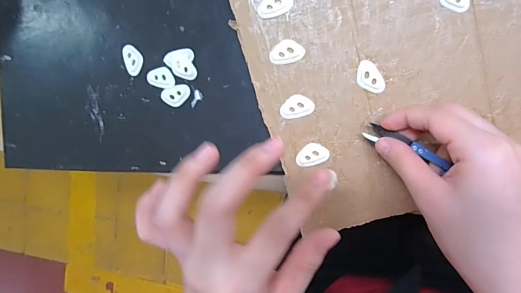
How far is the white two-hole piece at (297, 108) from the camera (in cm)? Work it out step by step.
Edge pixels: (279, 108), (315, 108)
True span: about 2.7 cm
Apparent span = 315 - 279 = 36 px
Focal length: about 330 px
Distance from the camera = focal length * true span / apparent span = 330 * 2.7 / 36 = 24.8 cm
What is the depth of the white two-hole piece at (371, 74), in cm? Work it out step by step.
Edge pixels: (370, 61), (370, 92)
True span: about 2.4 cm
Apparent span = 92 - 61 = 31 px
Distance from the camera = focal length * true span / apparent span = 330 * 2.4 / 31 = 25.5 cm
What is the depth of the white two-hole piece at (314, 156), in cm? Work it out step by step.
Edge pixels: (295, 156), (329, 156)
True span: about 2.7 cm
Apparent span = 329 - 295 = 34 px
Distance from the camera = focal length * true span / apparent span = 330 * 2.7 / 34 = 26.2 cm
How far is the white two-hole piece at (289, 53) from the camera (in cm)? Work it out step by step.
Edge pixels: (269, 52), (305, 52)
True span: about 2.7 cm
Apparent span = 305 - 269 = 36 px
Distance from the camera = focal length * true span / apparent span = 330 * 2.7 / 36 = 24.8 cm
